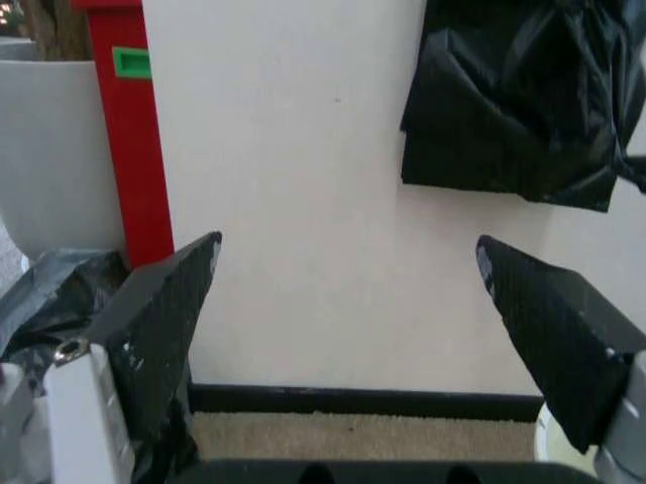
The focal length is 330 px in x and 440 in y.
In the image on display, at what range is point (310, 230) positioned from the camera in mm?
564

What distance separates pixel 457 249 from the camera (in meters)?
0.58

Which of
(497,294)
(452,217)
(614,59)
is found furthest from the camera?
(452,217)

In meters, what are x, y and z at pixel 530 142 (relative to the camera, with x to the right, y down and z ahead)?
(0.289, -0.107, 0.449)

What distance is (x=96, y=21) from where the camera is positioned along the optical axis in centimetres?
57.9

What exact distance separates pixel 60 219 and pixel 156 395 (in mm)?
872

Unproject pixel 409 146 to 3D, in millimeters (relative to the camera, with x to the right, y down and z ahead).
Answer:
(129, -110, 482)

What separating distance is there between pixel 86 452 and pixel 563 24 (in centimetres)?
54.0

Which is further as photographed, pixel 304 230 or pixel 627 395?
pixel 304 230

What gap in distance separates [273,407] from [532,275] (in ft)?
2.21

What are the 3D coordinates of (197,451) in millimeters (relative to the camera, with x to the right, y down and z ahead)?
(-239, 296, 621)

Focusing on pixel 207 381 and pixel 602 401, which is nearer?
pixel 602 401

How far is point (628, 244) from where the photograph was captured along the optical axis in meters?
0.57

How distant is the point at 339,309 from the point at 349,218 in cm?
14.2

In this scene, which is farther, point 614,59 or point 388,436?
point 388,436

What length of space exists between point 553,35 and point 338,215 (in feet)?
1.12

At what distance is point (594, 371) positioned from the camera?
0.254 ft

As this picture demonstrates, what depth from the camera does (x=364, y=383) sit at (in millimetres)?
688

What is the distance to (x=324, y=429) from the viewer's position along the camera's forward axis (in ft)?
2.24

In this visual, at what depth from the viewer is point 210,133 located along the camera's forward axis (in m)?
0.51

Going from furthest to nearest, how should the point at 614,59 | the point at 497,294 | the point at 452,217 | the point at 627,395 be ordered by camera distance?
the point at 452,217, the point at 614,59, the point at 497,294, the point at 627,395

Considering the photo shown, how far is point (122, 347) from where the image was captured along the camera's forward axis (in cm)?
7.3

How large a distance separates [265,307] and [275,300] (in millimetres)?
21
